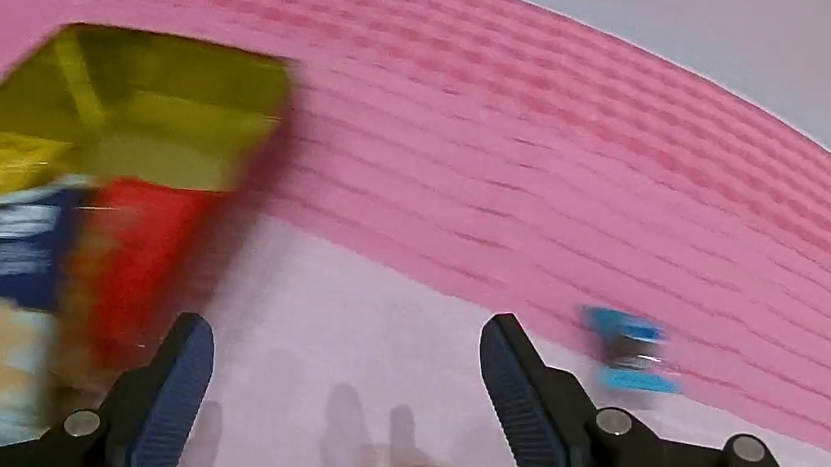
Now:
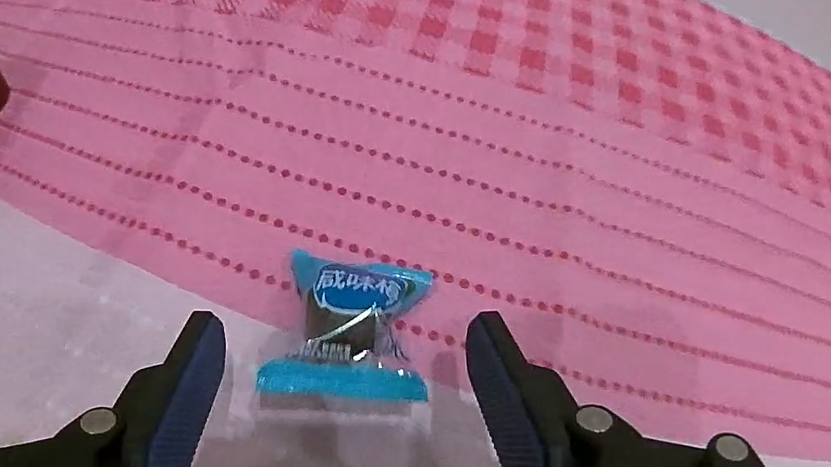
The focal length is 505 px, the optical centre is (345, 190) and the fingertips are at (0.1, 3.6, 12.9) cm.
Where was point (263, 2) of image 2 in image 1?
[520, 105]
